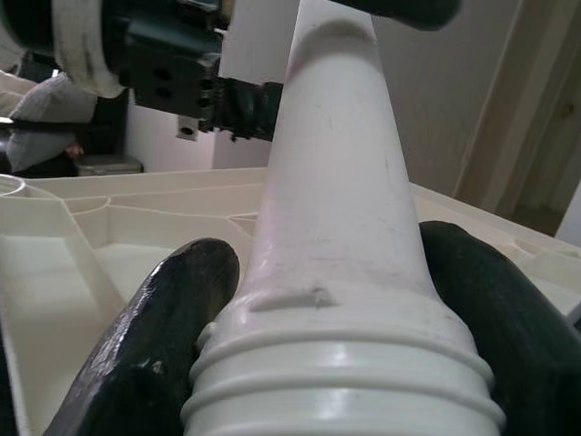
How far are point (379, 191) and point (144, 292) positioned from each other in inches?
1.91

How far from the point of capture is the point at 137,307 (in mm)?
65

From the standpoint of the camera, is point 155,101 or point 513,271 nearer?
point 513,271

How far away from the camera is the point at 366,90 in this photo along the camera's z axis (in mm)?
107

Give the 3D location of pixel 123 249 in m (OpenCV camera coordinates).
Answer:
(-0.134, 0.025, 0.310)

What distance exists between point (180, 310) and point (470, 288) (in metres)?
0.050

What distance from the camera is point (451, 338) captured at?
0.200ft

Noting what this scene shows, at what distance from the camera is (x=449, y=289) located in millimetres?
73

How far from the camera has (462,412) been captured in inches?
2.31

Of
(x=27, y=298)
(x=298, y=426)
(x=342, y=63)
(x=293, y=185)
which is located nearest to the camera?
(x=298, y=426)

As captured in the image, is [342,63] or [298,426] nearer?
[298,426]

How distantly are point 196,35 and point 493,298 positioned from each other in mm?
108

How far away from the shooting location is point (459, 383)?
0.195ft

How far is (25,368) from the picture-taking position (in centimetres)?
15.0

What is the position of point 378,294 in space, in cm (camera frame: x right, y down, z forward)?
(1.4, 1.2, 6.1)

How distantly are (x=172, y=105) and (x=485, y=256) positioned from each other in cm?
11.1

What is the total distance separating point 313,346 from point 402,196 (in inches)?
1.53

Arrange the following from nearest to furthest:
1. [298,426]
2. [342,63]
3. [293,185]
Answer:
1. [298,426]
2. [293,185]
3. [342,63]

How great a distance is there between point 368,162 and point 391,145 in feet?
0.042

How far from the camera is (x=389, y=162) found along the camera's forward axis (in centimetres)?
8.8

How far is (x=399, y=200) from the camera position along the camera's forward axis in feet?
0.263

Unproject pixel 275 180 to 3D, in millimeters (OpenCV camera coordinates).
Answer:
(-3, -8, 88)

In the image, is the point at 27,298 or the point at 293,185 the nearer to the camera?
the point at 293,185
